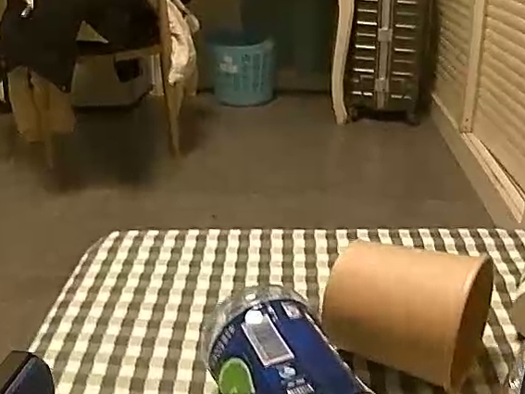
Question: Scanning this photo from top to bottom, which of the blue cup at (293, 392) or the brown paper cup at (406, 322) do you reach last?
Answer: the blue cup

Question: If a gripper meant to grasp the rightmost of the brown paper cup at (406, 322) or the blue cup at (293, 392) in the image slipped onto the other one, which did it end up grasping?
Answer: the blue cup

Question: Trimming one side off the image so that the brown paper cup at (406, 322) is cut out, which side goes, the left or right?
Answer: right

